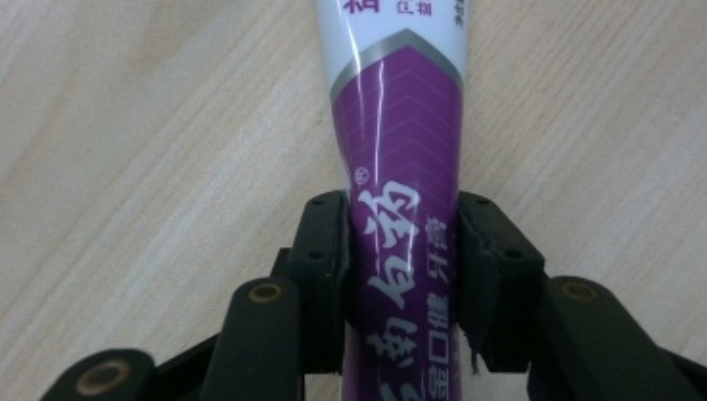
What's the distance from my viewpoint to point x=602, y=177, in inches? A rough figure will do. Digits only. 4
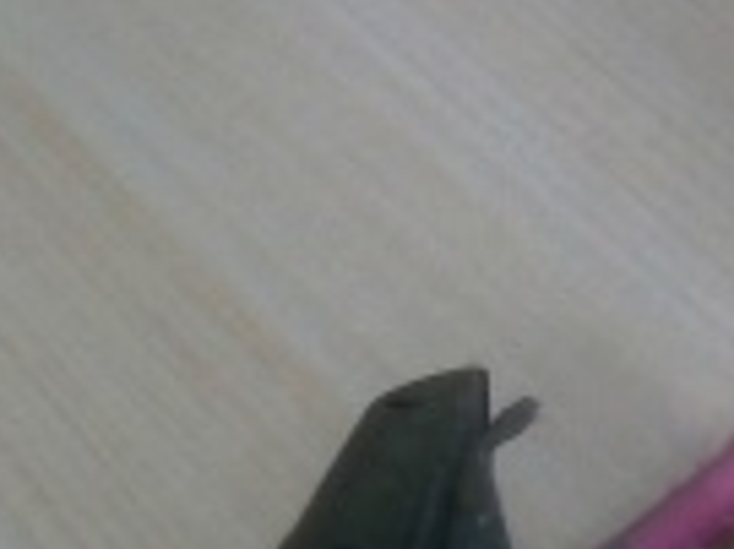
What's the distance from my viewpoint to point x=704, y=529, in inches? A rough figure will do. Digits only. 4
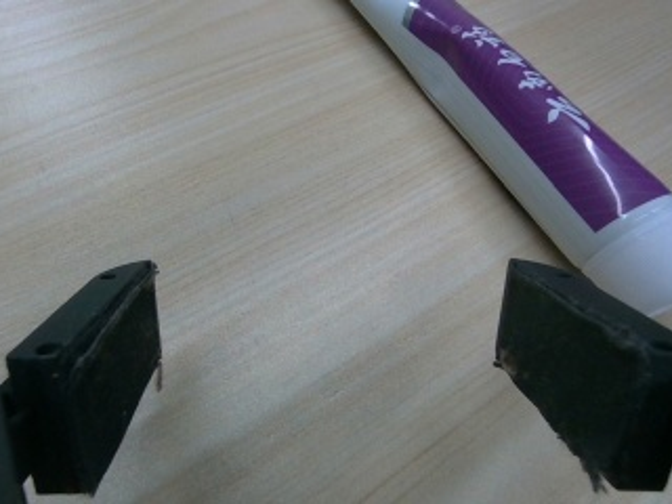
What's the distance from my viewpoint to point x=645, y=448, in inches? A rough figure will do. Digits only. 3
